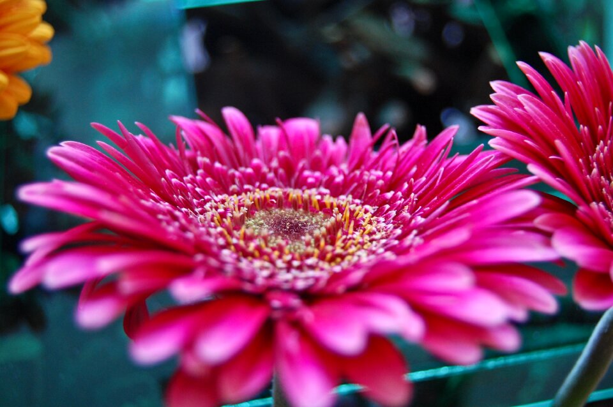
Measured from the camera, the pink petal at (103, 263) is 12.3cm away.
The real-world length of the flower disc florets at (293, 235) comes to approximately 4.0cm.
